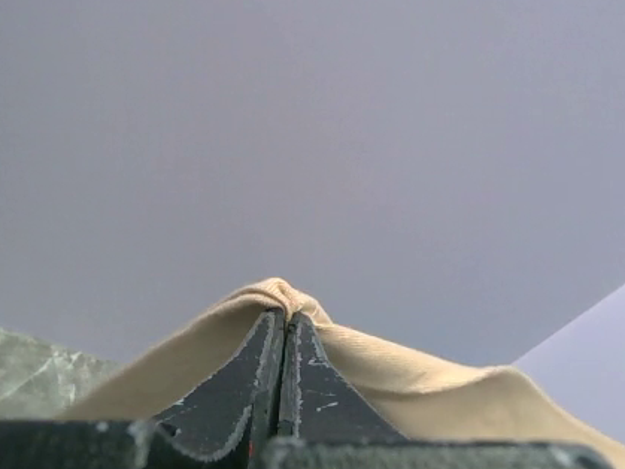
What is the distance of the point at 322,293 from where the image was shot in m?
0.84

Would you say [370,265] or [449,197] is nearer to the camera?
[449,197]

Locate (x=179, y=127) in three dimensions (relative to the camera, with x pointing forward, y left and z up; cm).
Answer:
(61.9, 14.0, 11.2)

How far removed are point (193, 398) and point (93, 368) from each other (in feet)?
2.59

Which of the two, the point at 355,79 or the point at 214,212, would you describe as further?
the point at 214,212

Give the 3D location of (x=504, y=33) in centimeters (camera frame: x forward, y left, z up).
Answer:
(61.6, -20.1, 21.0)

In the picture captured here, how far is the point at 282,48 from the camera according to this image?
22.88 inches

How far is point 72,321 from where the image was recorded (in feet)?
2.56

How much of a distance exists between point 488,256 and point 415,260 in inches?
4.47

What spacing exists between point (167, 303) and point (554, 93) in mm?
553

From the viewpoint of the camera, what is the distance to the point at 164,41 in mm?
556

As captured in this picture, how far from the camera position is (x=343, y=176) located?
2.311 feet

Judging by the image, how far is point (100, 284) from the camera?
744mm

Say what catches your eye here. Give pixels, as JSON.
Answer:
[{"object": "cloth", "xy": [463, 396]}]

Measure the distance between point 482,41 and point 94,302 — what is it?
56.7 cm

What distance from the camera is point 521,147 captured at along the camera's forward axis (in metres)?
0.72

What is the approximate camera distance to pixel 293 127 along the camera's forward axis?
0.64 meters

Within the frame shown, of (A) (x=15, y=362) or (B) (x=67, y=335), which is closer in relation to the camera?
(A) (x=15, y=362)
